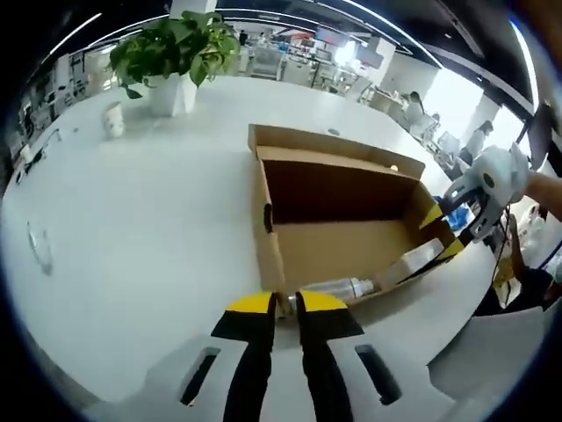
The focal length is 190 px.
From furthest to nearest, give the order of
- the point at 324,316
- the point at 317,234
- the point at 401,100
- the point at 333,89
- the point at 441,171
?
the point at 401,100
the point at 333,89
the point at 441,171
the point at 317,234
the point at 324,316

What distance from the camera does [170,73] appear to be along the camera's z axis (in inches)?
10.90

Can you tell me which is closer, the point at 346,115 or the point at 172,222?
the point at 172,222

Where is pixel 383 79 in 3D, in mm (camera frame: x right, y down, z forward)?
(3125, -4218, 4341)

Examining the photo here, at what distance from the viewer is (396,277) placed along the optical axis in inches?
7.56

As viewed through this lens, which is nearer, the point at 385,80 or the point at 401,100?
the point at 401,100

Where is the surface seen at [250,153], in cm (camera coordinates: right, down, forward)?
(-7.1, -10.8, 34.4)

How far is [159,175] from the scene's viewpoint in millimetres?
256

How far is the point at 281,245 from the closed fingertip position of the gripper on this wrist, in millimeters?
107

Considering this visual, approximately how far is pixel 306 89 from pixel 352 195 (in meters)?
0.858

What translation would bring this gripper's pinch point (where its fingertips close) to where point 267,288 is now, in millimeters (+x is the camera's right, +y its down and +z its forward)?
(-20, 39, 69)

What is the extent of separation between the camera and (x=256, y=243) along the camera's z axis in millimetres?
229

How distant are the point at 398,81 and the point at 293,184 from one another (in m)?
6.238

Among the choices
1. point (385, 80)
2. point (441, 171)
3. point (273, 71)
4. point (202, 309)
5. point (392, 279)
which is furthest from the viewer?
point (385, 80)

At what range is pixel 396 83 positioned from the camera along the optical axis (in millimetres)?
3916

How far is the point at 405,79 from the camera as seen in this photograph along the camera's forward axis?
3.643 meters

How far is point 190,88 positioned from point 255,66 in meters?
2.684

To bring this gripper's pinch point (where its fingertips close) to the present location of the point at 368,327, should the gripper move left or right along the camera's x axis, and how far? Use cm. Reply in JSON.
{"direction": "right", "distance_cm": 10.5}

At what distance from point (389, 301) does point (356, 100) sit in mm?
2738

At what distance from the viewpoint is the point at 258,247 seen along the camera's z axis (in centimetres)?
22.5

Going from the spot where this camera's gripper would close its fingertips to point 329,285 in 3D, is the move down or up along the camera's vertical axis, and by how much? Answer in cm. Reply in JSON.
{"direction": "down", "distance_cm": 3.1}

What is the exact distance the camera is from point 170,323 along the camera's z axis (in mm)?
137

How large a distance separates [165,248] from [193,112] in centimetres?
40.6

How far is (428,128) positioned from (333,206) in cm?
347.8

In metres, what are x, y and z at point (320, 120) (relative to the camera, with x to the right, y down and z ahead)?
(0.111, -0.296, 0.559)

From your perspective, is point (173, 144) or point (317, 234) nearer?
point (317, 234)

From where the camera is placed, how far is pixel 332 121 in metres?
0.578
